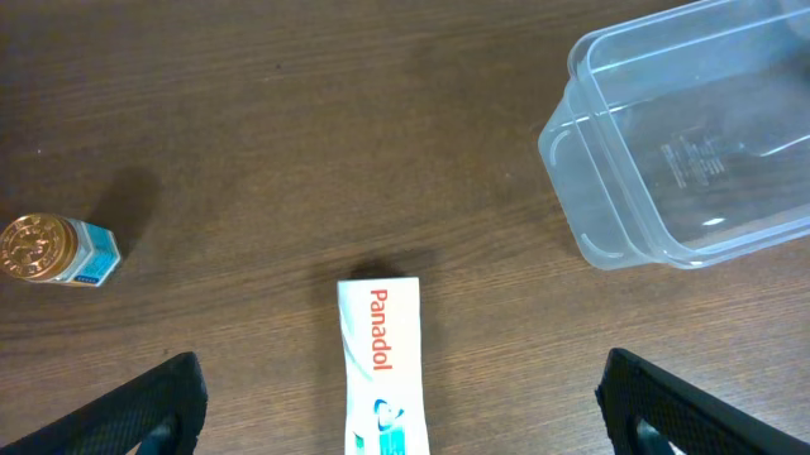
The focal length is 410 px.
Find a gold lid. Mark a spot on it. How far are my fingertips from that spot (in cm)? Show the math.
Where the fingertips would meet: at (402, 373), depth: about 9.5 cm
Gold lid: at (38, 239), depth: about 23.1 cm
Ahead = object depth - fingertip depth = 23.1 - 9.5 = 13.6 cm
Right of the fingertips: about -20.8 cm
Down from the fingertips: about -2.7 cm
Total distance = sqrt(ahead^2 + right^2 + down^2) = sqrt(13.6^2 + (-20.8)^2 + (-2.7)^2) = 25.0 cm
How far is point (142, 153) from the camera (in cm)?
30.1
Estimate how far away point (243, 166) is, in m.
0.300
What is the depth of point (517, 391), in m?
0.265
